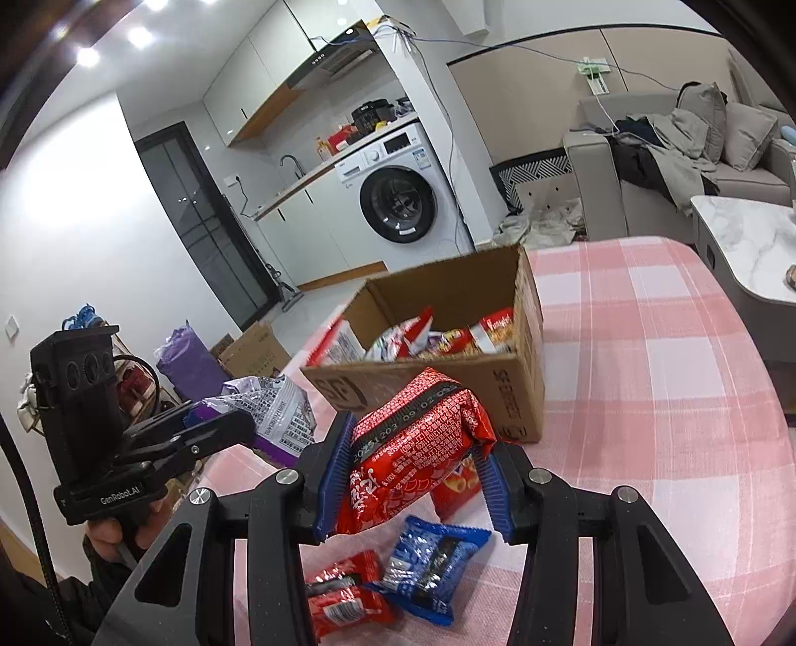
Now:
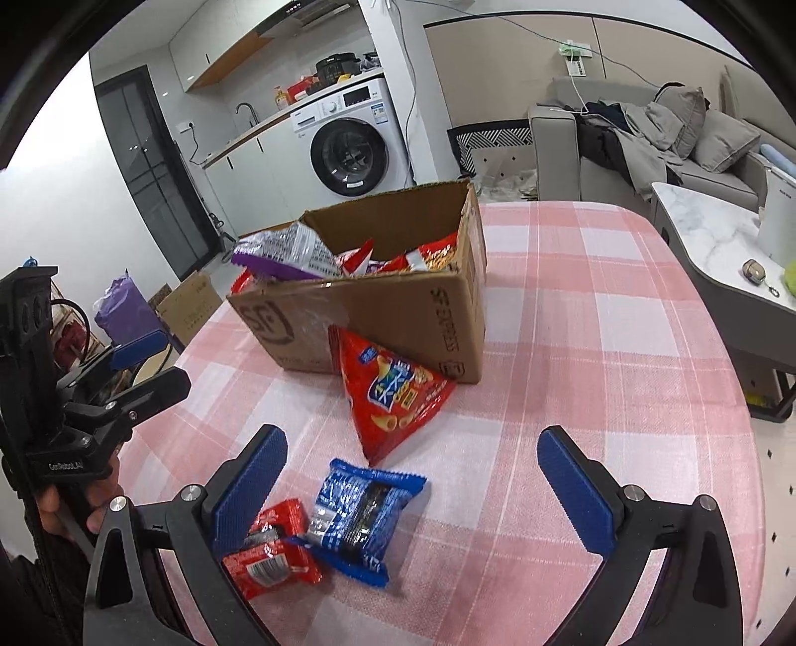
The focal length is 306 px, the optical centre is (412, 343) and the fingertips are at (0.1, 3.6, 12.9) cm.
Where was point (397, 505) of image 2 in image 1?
[465, 556]
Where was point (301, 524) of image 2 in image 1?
[377, 572]
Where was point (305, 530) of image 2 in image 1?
[380, 578]
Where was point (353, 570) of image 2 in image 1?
[422, 612]
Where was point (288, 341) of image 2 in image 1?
[361, 408]
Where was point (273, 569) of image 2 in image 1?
[349, 611]
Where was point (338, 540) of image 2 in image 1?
[411, 587]
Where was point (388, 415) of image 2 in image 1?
[458, 478]
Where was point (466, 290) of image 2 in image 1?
[525, 367]
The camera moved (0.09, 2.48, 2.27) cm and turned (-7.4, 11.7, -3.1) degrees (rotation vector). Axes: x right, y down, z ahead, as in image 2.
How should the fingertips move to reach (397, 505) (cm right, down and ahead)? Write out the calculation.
In image 1: (465, 556)
Lens distortion: too large to triangulate
Depth ≈ 17.1 cm
Right of the camera ≈ -0.9 cm
Down from the camera ≈ 10.1 cm
From the fingertips = (right, down, depth) - fingertips = (-0.9, 10.1, 17.1) - (0.1, 3.6, 12.9) = (-1.0, 6.5, 4.2) cm
Between the fingers? no
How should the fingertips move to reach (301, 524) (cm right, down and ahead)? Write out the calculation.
In image 1: (377, 572)
Lens distortion: too large to triangulate
Depth ≈ 17.5 cm
Right of the camera ≈ -7.7 cm
Down from the camera ≈ 12.6 cm
From the fingertips = (right, down, depth) - fingertips = (-7.7, 12.6, 17.5) - (0.1, 3.6, 12.9) = (-7.8, 9.0, 4.6) cm
Between the fingers? no
